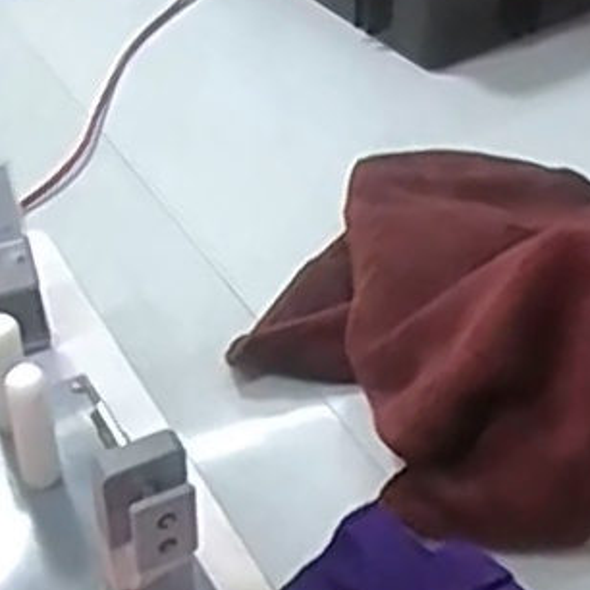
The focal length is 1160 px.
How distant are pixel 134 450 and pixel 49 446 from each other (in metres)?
0.083

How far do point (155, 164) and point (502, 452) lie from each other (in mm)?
318

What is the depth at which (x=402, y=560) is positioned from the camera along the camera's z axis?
44.0 centimetres

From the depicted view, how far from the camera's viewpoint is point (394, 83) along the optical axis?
2.527ft

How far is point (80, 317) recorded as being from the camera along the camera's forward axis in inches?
19.98

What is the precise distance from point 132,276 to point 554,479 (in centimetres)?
26.1

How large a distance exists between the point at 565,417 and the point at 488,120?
0.312 metres

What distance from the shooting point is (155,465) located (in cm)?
34.5

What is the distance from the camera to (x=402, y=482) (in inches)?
19.98

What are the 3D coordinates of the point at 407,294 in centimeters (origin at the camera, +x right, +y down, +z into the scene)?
(5.4, -0.1, 56.9)

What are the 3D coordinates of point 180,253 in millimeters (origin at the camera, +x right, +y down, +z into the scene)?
(-65, -24, 653)

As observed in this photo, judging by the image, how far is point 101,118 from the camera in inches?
29.30

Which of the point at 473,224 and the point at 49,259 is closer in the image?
the point at 49,259

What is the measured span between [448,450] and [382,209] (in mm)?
143

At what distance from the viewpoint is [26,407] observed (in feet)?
1.320

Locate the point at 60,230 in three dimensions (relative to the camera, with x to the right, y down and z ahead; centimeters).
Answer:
(-13.6, -3.7, 66.4)

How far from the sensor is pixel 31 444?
0.412 m

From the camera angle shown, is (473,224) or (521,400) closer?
(521,400)

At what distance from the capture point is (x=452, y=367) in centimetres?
49.7

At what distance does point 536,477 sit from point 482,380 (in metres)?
0.043
